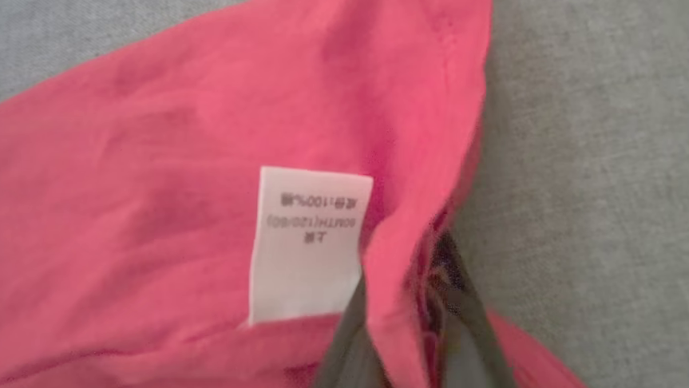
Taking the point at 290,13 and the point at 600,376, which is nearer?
the point at 600,376

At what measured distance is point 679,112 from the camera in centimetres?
9.2

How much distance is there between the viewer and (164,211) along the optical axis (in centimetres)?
10.4

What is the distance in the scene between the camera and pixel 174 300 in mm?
99

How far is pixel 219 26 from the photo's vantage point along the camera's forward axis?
4.62 inches

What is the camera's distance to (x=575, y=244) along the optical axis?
9.2 cm

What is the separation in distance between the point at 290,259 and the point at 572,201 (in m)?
0.072

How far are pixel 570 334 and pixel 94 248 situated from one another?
0.394ft

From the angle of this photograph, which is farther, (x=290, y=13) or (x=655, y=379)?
(x=290, y=13)

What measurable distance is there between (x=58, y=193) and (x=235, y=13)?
0.220ft

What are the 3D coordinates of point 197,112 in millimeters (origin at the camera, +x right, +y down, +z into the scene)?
(-39, -22, 113)

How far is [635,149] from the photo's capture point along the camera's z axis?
93 mm

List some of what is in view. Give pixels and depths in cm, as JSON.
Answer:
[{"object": "shirt", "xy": [138, 202], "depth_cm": 10.5}, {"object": "white care label", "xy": [310, 241], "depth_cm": 8.9}]

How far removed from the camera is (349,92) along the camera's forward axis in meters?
0.102

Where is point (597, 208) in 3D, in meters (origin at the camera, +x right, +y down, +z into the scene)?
(0.065, 0.004, 0.092)

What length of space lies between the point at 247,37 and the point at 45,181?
0.216ft

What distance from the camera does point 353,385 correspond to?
0.200 feet

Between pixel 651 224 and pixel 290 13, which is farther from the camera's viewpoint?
pixel 290 13
